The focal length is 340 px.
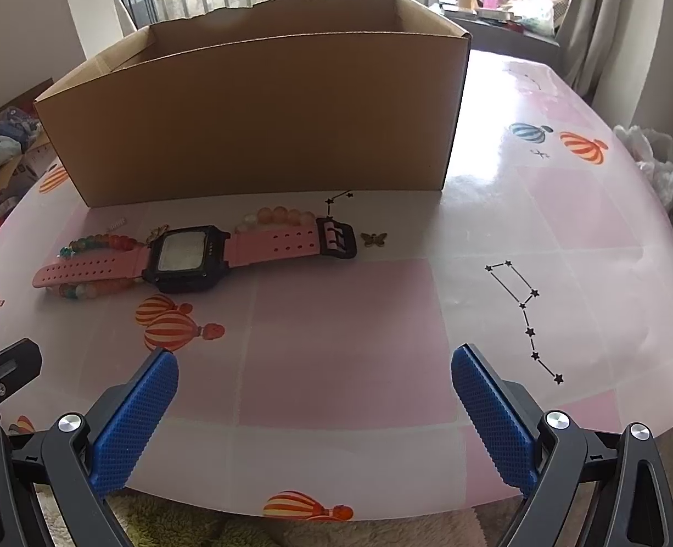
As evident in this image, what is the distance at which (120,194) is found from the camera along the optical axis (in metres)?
0.232

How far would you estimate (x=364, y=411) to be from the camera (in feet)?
0.480

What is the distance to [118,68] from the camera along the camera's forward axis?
0.248 m

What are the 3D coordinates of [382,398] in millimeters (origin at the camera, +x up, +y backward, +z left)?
(-58, -150, -22)

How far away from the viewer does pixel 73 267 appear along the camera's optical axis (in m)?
0.186

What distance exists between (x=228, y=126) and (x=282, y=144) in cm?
3.7

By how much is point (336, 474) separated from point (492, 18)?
1516 millimetres

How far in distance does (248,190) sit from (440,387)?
0.182m

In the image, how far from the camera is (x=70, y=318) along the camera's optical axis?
17.5 centimetres

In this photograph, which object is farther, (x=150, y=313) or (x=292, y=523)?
(x=150, y=313)

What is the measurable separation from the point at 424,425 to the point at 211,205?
20.0 centimetres

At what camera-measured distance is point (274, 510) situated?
4.66 inches

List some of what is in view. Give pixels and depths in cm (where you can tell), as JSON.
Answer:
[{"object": "open cardboard box", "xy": [265, 116], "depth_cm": 18.5}, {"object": "peach bead bracelet", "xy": [277, 216]}, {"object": "pink watch", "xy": [192, 254], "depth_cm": 18.5}, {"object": "small butterfly charm", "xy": [372, 239], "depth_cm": 20.8}, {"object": "multicoloured bead bracelet", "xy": [100, 244]}]

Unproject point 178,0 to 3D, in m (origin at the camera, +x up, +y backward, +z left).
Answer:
(1.999, -1.678, 1.141)

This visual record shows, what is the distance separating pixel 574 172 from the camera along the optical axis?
10.00 inches

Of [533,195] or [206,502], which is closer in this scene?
[206,502]

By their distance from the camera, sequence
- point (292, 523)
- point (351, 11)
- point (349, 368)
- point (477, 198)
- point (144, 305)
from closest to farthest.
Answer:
point (292, 523)
point (349, 368)
point (144, 305)
point (477, 198)
point (351, 11)

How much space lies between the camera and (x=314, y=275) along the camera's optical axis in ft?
0.634
